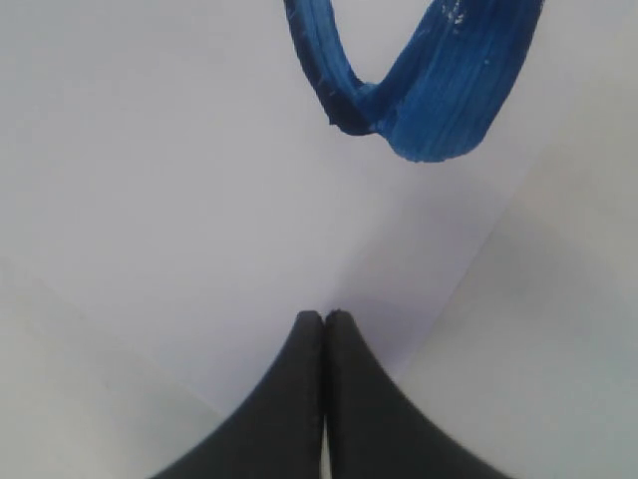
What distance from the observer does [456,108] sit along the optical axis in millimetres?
142

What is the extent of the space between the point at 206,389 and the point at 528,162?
4.24 inches

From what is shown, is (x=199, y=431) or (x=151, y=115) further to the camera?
(x=151, y=115)

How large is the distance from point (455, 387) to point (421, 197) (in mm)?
51

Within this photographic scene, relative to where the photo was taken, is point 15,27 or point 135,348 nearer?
point 135,348

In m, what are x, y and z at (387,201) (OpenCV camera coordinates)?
(0.020, -0.005, 0.139)

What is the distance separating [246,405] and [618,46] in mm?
146

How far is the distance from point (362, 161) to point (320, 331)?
0.188 feet

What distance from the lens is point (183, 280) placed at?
0.136 meters

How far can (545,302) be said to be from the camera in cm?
13.0

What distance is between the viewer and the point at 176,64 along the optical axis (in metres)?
0.154

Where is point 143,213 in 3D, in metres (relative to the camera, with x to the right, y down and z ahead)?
(-0.050, -0.001, 0.142)

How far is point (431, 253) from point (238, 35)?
0.090m

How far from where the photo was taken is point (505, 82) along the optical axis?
14.4 cm

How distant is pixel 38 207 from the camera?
14.4 centimetres

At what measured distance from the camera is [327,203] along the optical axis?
0.140 meters

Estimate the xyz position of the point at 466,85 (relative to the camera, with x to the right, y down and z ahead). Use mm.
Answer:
(43, -38, 142)

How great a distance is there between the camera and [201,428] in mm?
126

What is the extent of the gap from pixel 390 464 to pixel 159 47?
139 mm

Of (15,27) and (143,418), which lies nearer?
(143,418)

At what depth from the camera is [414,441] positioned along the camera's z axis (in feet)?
0.222
